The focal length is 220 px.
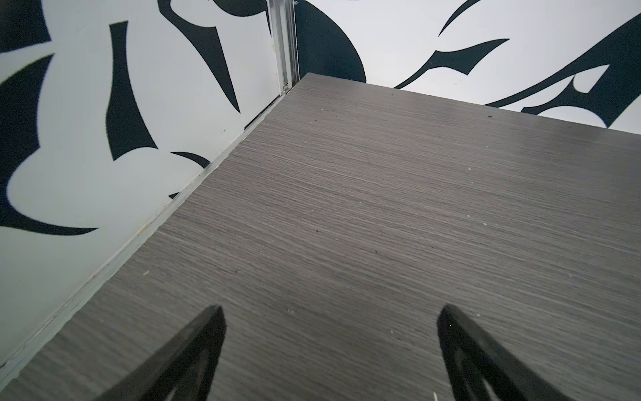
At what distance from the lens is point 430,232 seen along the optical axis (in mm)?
206

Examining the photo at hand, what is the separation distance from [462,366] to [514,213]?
7.80 inches

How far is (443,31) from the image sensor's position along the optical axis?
0.344m

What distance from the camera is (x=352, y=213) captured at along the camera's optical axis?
8.61 inches

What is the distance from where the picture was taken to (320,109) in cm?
34.4

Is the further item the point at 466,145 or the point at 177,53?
the point at 466,145

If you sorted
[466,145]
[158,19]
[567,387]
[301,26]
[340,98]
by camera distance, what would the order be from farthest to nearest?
1. [301,26]
2. [340,98]
3. [466,145]
4. [158,19]
5. [567,387]

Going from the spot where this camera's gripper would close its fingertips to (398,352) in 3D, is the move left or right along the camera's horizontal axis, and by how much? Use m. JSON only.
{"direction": "right", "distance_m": 0.046}

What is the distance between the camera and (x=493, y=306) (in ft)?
0.540

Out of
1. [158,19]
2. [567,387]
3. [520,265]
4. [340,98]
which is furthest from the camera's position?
[340,98]

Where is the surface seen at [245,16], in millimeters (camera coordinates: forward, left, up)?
(336, 125, 246)

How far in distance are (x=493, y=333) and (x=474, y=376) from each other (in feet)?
0.327

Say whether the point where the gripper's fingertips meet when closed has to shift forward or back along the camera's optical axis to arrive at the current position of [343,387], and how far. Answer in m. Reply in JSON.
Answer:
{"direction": "forward", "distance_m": 0.040}

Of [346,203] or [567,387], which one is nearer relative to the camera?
[567,387]

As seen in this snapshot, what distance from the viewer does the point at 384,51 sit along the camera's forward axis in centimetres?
38.9

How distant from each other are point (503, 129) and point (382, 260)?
0.276 m

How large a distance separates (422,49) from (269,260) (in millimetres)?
383

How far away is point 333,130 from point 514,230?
0.225m

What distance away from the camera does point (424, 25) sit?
347 millimetres

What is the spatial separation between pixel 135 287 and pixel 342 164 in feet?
0.704

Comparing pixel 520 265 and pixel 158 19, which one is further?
pixel 158 19

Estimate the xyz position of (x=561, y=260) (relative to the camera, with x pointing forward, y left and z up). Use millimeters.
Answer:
(189, -196, -55)

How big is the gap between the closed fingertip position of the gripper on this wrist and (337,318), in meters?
0.073

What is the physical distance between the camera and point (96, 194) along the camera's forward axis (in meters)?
0.215

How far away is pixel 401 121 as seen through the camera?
12.84 inches

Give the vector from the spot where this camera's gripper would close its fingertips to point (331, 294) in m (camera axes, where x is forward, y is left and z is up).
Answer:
(0.075, -0.003, -0.022)

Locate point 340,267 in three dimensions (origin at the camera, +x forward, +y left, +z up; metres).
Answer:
(0.183, -0.010, -0.058)
